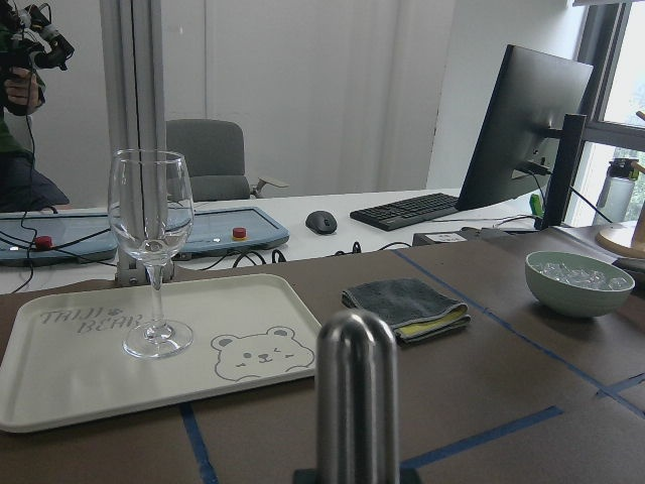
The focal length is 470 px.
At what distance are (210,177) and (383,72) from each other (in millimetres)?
1125

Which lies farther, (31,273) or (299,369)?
(31,273)

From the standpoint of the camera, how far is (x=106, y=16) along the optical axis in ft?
1.621

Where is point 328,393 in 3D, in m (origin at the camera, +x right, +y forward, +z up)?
(0.001, 0.108, -0.034)

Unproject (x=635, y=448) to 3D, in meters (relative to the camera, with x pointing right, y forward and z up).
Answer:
(0.270, 0.403, -0.176)

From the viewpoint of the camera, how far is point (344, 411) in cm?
10.4

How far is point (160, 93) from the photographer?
543 millimetres

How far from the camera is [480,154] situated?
90.0 centimetres

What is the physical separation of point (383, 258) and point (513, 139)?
0.439m

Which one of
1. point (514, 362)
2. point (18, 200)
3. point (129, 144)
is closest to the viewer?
point (514, 362)

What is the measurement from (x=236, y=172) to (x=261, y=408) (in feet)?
6.347

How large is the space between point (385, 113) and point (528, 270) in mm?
2090

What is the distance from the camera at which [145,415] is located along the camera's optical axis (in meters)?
0.391

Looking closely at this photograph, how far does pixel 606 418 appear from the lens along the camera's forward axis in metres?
0.436

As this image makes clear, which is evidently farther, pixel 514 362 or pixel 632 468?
pixel 514 362

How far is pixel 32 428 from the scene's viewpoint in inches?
14.11

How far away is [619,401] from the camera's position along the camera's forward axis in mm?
461

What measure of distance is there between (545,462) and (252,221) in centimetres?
86.5

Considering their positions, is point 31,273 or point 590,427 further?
point 31,273

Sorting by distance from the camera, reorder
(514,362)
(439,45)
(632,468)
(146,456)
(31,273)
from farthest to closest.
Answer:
1. (439,45)
2. (31,273)
3. (514,362)
4. (632,468)
5. (146,456)

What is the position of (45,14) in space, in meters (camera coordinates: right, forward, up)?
(-0.641, 1.077, 0.532)

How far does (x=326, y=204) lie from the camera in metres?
1.433

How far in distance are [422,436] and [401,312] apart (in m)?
0.188
